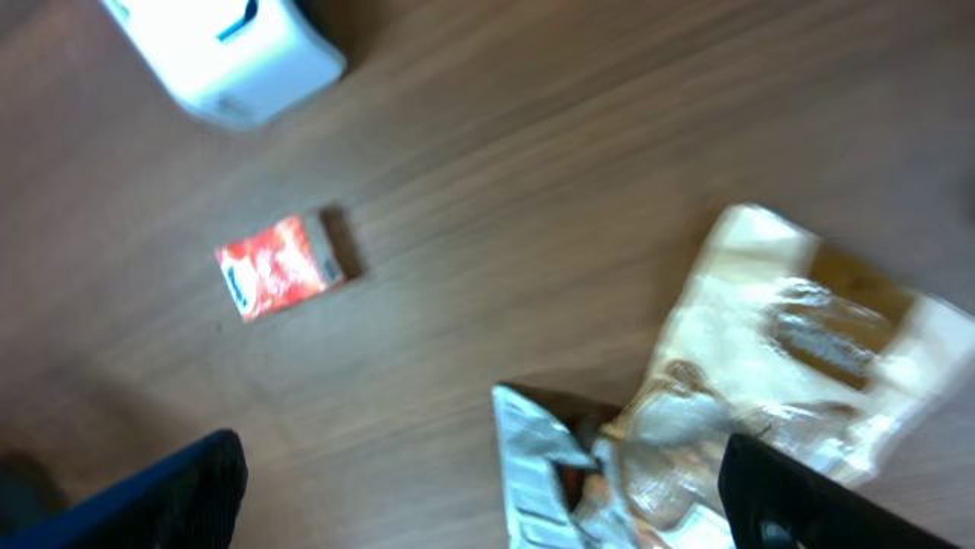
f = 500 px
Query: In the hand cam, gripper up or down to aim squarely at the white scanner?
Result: Up
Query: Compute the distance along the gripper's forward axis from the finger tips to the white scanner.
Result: 21.4 cm
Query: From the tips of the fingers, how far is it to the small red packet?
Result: 26.2 cm
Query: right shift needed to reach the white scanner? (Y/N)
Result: N
